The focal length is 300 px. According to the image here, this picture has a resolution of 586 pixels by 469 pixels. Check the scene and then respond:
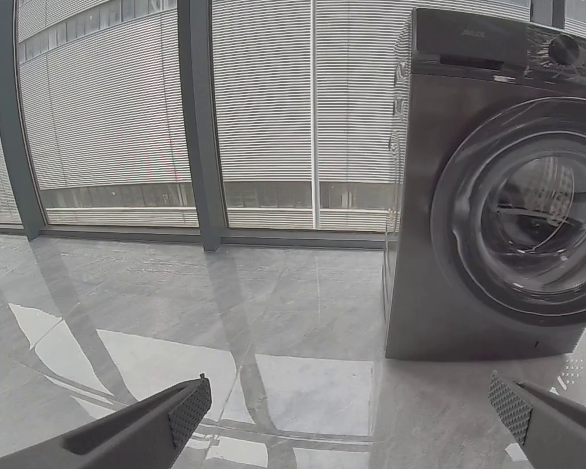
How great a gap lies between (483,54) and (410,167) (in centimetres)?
24.7

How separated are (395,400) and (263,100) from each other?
123.3 centimetres

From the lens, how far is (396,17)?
99.3 cm

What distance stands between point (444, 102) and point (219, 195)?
1.174 m

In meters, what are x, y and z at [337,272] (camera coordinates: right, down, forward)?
(0.179, 0.157, 1.204)

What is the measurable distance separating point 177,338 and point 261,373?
32.0 centimetres

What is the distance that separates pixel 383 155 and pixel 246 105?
65.4 cm

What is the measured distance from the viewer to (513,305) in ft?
1.918

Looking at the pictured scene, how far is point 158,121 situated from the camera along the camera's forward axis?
1370 mm

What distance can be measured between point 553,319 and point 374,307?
56.3 centimetres

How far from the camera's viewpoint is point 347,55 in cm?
110.4

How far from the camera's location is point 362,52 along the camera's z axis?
108.8cm

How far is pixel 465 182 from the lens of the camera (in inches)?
20.16

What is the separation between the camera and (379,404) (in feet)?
2.123

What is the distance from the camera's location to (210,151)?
1339 millimetres

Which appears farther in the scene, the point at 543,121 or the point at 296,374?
the point at 296,374

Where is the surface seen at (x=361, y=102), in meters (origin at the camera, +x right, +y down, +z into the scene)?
(0.280, -0.563, 1.179)

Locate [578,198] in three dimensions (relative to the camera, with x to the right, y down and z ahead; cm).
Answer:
(61.1, -7.8, 46.5)

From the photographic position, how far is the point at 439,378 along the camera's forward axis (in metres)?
0.682

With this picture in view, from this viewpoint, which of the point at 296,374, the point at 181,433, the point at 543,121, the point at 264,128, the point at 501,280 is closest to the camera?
the point at 181,433

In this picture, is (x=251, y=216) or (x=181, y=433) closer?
(x=181, y=433)

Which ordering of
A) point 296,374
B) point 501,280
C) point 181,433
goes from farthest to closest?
point 296,374
point 501,280
point 181,433

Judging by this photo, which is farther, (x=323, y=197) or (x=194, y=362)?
(x=323, y=197)
